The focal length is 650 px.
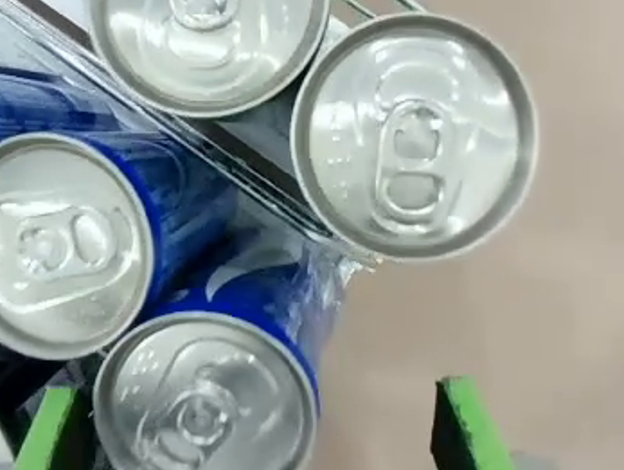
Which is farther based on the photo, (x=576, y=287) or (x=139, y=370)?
(x=576, y=287)

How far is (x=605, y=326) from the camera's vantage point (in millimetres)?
286

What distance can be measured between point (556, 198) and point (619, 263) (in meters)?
0.046

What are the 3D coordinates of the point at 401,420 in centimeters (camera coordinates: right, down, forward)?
(4.3, 8.7, 29.5)

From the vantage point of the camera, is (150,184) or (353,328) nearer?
(150,184)

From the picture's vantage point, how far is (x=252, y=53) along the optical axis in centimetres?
12.9

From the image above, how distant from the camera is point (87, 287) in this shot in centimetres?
13.9

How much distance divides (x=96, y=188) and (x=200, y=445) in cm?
6.3

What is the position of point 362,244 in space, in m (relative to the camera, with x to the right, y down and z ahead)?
(0.011, 0.002, 0.136)

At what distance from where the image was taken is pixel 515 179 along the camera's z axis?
135 millimetres

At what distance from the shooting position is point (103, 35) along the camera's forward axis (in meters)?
0.130

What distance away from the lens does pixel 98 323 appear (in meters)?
0.140

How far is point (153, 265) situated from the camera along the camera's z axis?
14.0 centimetres

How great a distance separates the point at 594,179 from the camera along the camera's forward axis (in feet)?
0.900

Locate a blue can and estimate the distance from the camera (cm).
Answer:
[209,413], 14.2 cm

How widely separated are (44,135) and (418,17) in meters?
0.085
